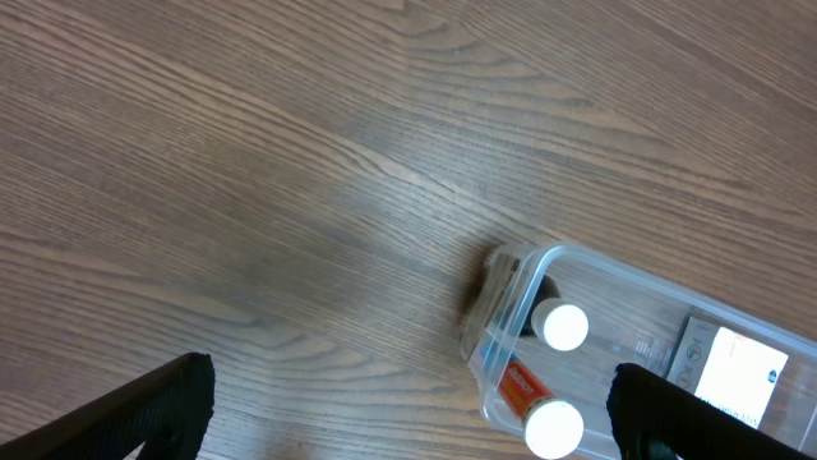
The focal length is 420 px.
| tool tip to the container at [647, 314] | 15 in |
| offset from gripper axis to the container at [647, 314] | right 9 in, then down 7 in |
